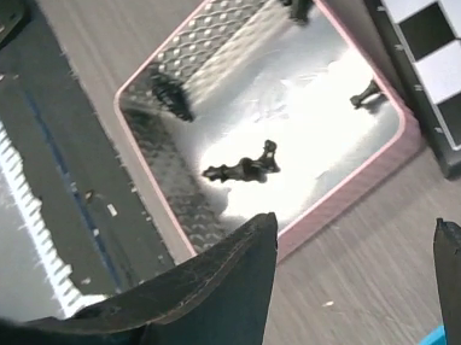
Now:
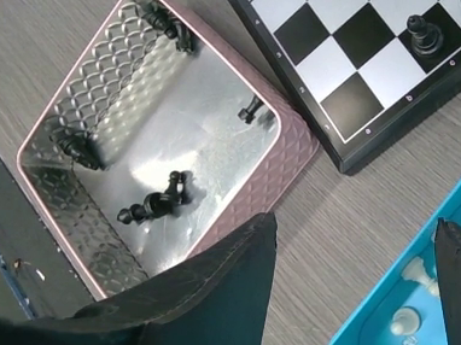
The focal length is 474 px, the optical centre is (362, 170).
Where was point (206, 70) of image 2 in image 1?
[314, 44]
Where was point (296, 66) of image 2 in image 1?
[415, 63]
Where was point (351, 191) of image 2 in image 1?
[448, 195]
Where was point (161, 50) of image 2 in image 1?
[266, 12]
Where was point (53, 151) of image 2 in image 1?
[146, 95]
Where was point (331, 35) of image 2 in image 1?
[458, 39]
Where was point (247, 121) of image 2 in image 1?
[356, 107]
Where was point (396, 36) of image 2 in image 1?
out of view
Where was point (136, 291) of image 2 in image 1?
on the gripper
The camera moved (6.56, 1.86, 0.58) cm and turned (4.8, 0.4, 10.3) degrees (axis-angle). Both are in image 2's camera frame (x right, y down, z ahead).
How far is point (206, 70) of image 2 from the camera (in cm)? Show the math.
Same point in image 1: (314, 44)
Lens distortion: small
Corrected for the turn = (314, 44) rotated by (-4.8, -0.4, -10.3) degrees = (294, 96)
Disparity in x = 294 - 206 = 88 px
Pixels from centre = 294 - 362 = -68 px
Depth = (focal length · move right - pixels from centre · move ahead) / disparity = (474 · 6.56 - (-68) · 0.58) / 88 = (3109.44 - (-39.44)) / 88 = 3148.88 / 88 = 35.8 cm
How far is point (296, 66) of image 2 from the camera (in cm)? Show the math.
Same point in image 1: (415, 63)
Lens distortion: small
Corrected for the turn = (415, 63) rotated by (-4.8, -0.4, -10.3) degrees = (395, 97)
Disparity in x = 395 - 296 = 99 px
Pixels from centre = 395 - 362 = 33 px
Depth = (focal length · move right - pixels from centre · move ahead) / disparity = (474 · 6.56 - 33 · 0.58) / 99 = (3109.44 - 19.14) / 99 = 3090.3 / 99 = 31.2 cm
